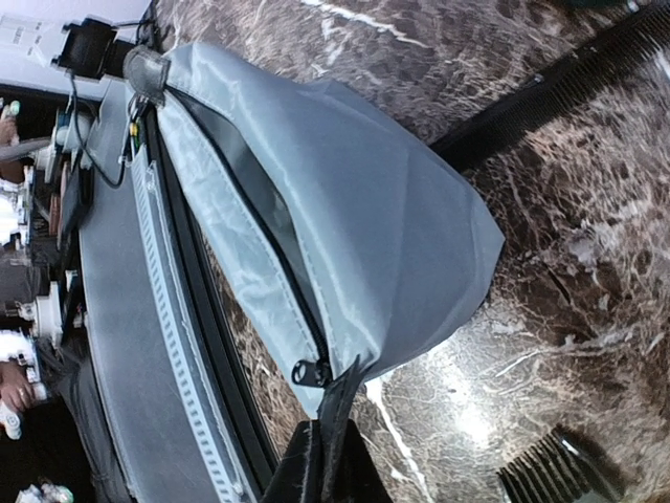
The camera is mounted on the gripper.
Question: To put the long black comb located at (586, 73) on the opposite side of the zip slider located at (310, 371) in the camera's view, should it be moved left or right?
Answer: left

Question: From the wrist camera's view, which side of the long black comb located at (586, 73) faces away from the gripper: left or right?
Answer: right

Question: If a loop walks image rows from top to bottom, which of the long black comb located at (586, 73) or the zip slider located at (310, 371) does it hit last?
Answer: the zip slider

